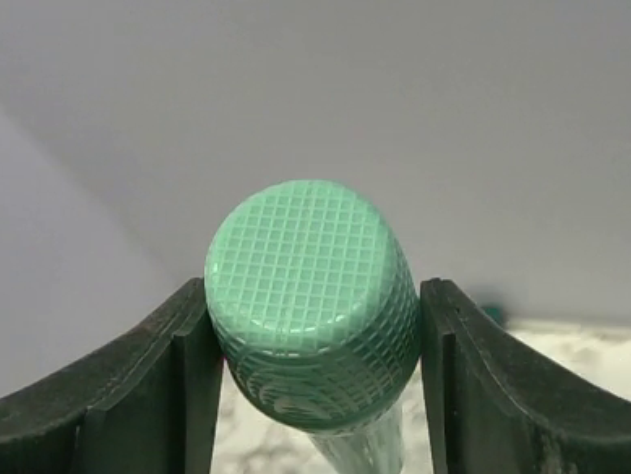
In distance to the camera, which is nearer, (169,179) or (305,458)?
(305,458)

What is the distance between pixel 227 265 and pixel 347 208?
0.027 m

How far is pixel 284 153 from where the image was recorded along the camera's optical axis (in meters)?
0.679

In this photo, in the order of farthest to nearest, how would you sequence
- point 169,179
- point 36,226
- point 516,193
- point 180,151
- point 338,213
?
point 36,226 > point 169,179 > point 180,151 > point 516,193 > point 338,213

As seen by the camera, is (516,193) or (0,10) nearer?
(516,193)

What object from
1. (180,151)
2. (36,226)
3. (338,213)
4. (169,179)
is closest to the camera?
(338,213)

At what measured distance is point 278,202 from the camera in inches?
5.25

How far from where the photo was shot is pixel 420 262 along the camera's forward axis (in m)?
0.720

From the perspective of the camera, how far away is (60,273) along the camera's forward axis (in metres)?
0.908

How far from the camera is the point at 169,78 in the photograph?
66.8cm

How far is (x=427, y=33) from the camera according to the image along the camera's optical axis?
19.01 inches

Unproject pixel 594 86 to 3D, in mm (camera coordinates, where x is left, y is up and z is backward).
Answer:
(-206, 111, -453)

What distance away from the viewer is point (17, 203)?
863 millimetres

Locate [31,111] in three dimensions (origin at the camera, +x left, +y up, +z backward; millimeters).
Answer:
(371, 165, -844)

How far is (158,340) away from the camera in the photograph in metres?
0.103

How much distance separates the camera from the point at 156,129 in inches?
29.55

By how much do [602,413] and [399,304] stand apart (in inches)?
2.36

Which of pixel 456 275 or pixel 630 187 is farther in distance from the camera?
pixel 456 275

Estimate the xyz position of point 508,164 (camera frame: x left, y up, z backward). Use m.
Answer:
(-0.170, 0.064, -0.551)

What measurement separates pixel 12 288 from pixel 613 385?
73.6 cm

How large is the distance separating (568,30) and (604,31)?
24 millimetres

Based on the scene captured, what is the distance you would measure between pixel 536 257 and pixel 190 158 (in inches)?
16.14
